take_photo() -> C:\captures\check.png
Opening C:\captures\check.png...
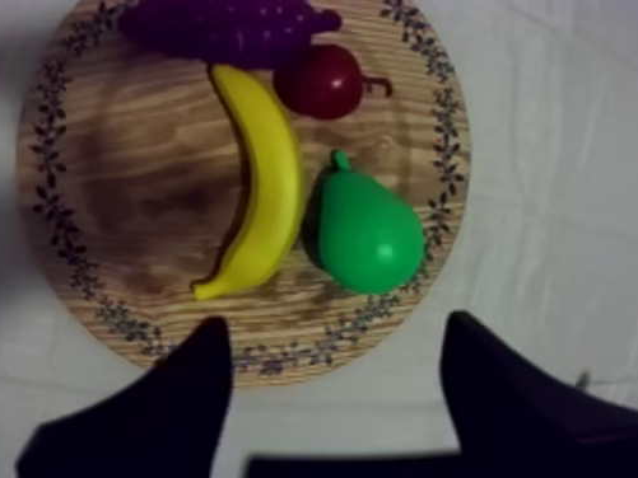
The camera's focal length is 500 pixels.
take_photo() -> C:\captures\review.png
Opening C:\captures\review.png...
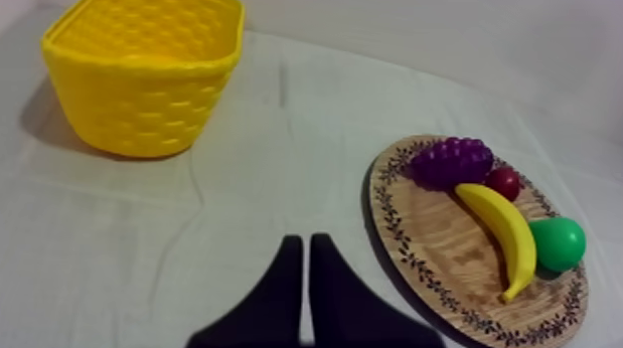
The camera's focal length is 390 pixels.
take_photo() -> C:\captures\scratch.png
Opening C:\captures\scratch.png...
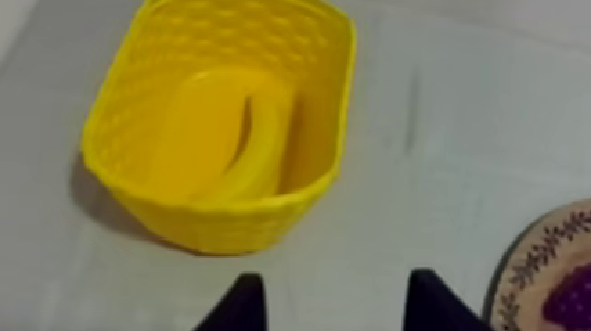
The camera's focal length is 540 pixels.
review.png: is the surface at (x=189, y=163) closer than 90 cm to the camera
Yes.
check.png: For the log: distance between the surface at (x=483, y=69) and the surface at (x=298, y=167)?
It comes to 19.2 cm.
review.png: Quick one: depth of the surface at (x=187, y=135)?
The surface at (x=187, y=135) sits about 36.2 cm away.
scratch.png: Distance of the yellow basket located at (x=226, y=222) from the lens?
About 37.0 cm.
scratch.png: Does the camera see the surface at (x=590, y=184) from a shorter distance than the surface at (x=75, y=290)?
No.
